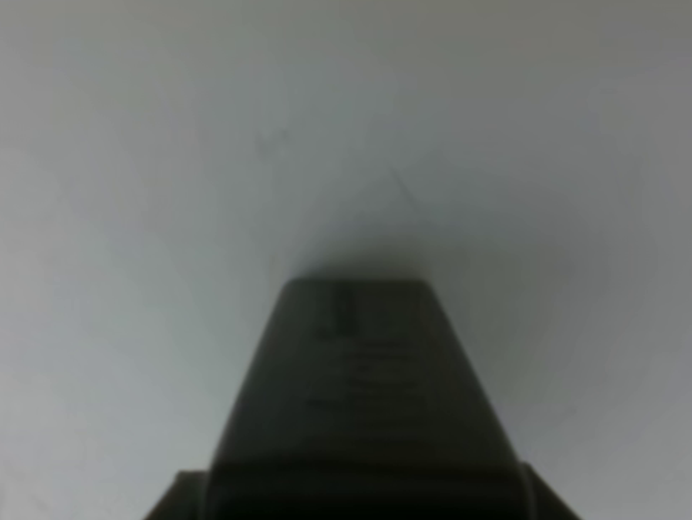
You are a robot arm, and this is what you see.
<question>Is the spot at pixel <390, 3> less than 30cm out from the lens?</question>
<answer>Yes</answer>
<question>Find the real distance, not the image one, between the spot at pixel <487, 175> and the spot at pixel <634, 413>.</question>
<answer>Approximately 6.3cm</answer>
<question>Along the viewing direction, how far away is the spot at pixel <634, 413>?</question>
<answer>Approximately 19.5cm</answer>
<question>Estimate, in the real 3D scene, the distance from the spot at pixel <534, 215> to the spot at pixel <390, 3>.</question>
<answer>Approximately 5.5cm</answer>
